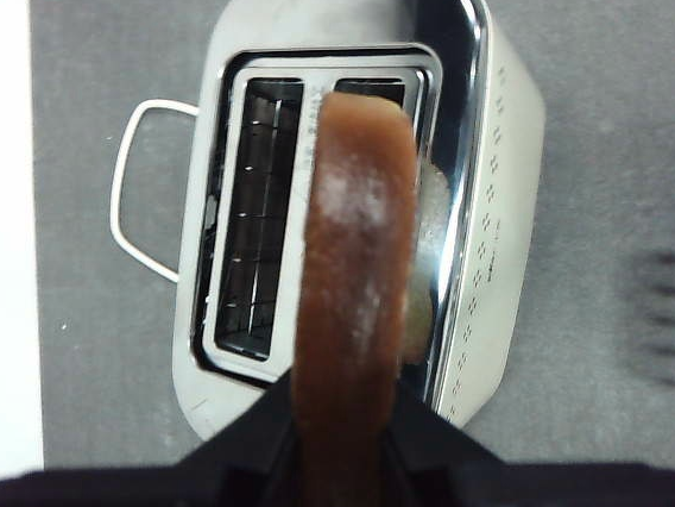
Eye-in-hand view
- Please tell me the depth of the point at (428, 183) as seen from the camera. I need it in centimeters. Roughly is fine.
= 23
- Depth reading at the point at (562, 446)? I need it in centimeters. Roughly is fine.
= 37
- Please report the distance between the lens and the point at (119, 438). I need it in centimeters. Roughly is fine.
= 58
- Is the point at (83, 217) nearer to the camera than the point at (456, 364), or the other way round?
= point at (456, 364)
- Estimate the camera's range to the point at (196, 154). I need it in centimeters. Roughly is fine.
= 30
- The point at (461, 126) closer than 50 centimetres to the lens? (yes/no)
= yes
- Distance from the point at (196, 154) to the point at (562, 446)? I need it in centimeters. Roughly is fine.
= 31
